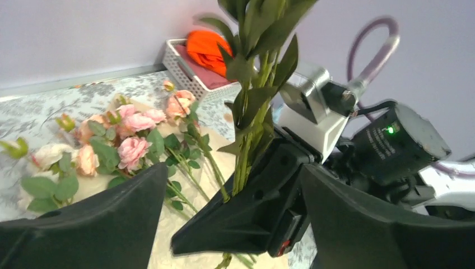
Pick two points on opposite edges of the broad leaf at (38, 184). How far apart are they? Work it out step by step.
True size ~ 3.4 cm
Edges: (38, 176), (38, 198)
Apparent size = 198 - 176 = 22 px
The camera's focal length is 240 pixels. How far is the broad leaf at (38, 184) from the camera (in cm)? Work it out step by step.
Distance = focal length * true size / apparent size = 240 * 3.4 / 22 = 37.1 cm
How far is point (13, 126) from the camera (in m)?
0.450
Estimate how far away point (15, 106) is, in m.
0.472
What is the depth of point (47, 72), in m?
0.521
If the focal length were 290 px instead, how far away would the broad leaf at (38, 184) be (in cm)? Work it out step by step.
Distance = focal length * true size / apparent size = 290 * 3.4 / 22 = 44.8 cm
